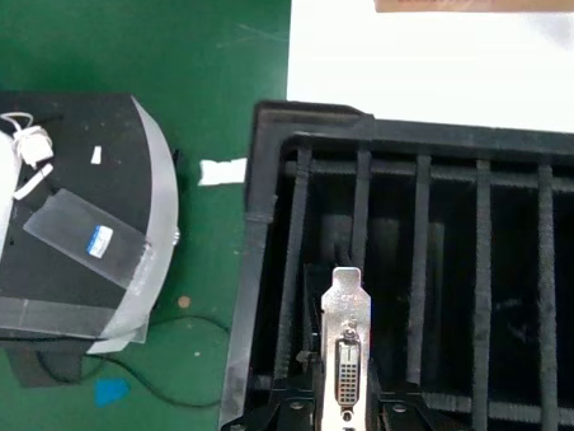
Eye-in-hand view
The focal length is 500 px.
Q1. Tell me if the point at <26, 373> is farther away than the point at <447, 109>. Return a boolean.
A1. true

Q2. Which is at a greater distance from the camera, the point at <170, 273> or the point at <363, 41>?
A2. point at <170, 273>

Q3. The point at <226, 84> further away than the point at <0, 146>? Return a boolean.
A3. true

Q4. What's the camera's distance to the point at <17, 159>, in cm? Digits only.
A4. 96.1

